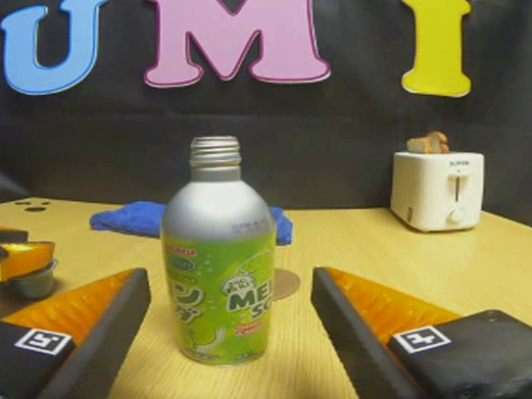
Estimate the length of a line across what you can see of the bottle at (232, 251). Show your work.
Actual size ≈ 6.4 cm
Edges: (162, 251), (275, 251)
Size in the image = 275 − 162 = 113 px
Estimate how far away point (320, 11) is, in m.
0.576
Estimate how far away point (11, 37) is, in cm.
62.7
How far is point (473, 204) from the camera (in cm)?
42.6
